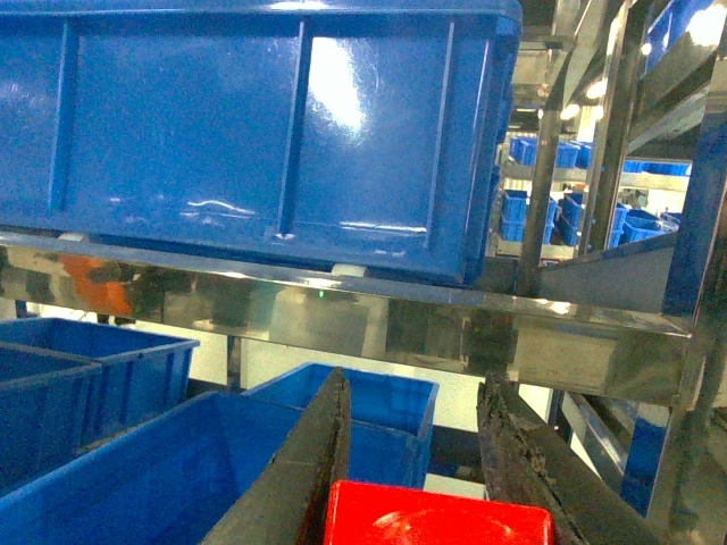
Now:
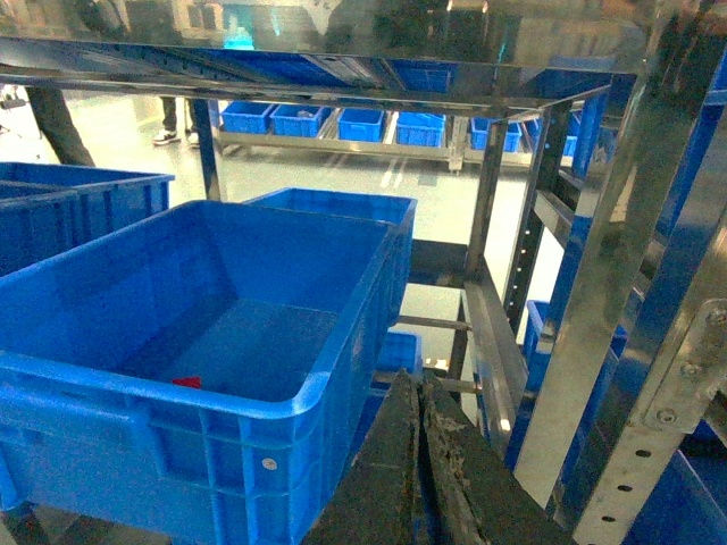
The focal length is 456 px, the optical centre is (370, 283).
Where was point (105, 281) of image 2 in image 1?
[97, 495]
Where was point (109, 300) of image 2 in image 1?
[97, 516]
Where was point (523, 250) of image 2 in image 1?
hidden
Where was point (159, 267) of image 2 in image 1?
[160, 469]
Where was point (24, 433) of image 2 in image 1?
out of view
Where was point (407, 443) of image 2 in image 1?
on the gripper
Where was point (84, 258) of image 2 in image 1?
[80, 473]
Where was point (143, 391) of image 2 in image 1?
out of view
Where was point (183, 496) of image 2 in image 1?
out of view
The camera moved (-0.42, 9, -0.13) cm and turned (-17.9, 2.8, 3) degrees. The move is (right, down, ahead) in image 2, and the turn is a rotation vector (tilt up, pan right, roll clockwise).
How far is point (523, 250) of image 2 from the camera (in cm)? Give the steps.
Match in image 1: hidden, so can't triangulate
Depth ≈ 102.8 cm
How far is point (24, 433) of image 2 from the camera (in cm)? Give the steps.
Match in image 1: out of view, so can't triangulate
Depth ≈ 33.0 cm
